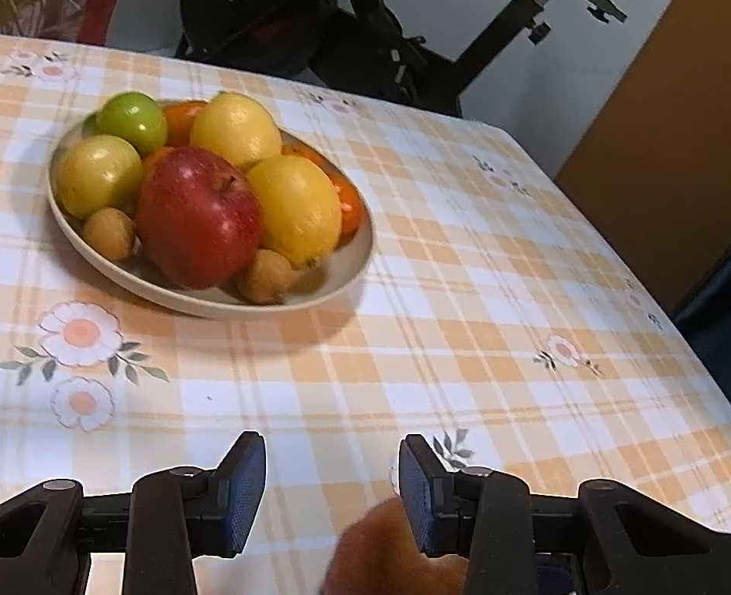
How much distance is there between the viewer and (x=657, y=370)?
43.3cm

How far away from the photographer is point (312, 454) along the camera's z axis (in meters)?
0.246

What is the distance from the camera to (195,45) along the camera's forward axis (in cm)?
140.6

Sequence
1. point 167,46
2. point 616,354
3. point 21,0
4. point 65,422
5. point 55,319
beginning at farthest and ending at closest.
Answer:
point 167,46 > point 21,0 > point 616,354 > point 55,319 > point 65,422

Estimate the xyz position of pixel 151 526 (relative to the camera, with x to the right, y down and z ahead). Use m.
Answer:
(-0.033, 0.035, 0.079)

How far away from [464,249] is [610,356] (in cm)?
14.0

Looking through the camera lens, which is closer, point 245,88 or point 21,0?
point 245,88

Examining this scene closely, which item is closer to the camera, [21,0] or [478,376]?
[478,376]

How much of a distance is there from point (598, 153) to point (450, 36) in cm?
72.1

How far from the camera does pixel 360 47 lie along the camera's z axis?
4.071ft

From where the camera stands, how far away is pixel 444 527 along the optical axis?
4.07 inches

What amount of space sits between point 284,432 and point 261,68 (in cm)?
130.9

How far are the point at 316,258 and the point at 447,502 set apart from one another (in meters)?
0.206

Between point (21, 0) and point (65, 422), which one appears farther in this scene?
point (21, 0)

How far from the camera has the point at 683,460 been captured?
36.0 cm

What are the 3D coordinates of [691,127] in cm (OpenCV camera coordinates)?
(50.7, -26.3, 76.1)

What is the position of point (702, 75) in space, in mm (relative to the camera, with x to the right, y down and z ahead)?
(517, -336, 718)

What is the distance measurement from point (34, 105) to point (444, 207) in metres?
0.327

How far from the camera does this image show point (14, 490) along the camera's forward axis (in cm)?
17.4

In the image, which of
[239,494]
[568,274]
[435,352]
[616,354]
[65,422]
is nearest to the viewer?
[239,494]

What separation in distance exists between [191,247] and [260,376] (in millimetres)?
68

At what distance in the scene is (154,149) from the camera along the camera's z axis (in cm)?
31.1

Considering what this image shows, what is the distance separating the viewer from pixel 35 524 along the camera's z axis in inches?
3.18
